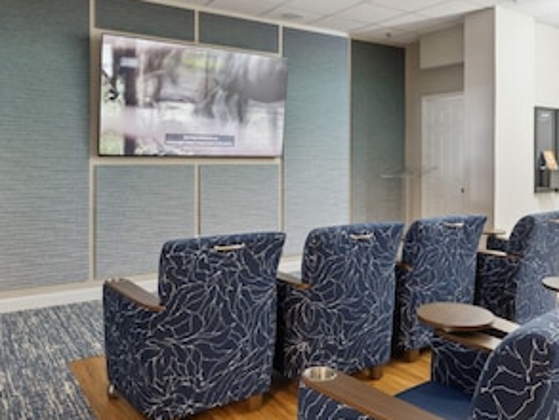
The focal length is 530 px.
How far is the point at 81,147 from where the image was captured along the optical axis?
5.08 meters

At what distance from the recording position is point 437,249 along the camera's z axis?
3.14 m

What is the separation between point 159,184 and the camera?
17.9 ft

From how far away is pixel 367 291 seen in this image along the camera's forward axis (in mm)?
2892

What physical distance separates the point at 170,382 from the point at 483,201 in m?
4.30

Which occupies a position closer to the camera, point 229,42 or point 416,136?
point 229,42

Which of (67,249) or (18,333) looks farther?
(67,249)

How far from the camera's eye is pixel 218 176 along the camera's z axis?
5.76 metres

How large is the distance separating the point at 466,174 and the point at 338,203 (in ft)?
5.33

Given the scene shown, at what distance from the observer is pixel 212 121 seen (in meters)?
5.55

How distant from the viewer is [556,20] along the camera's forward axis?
571cm

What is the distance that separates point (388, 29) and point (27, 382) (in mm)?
5253

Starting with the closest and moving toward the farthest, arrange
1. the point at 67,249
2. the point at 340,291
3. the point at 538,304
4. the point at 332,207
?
1. the point at 340,291
2. the point at 538,304
3. the point at 67,249
4. the point at 332,207

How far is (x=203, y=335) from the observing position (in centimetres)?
254

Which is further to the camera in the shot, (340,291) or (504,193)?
(504,193)

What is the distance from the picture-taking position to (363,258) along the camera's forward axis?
2811 mm

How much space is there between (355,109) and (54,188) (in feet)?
12.3

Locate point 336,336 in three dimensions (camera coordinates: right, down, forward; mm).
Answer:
(324, 671, 2871)

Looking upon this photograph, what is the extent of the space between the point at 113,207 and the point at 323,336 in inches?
122

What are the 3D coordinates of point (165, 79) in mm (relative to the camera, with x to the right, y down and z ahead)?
(-1090, -1296, 5235)

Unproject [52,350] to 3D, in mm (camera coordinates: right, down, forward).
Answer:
(-1514, 936, 3864)

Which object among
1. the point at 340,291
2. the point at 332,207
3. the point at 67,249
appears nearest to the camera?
the point at 340,291

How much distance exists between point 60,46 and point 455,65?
4598 mm
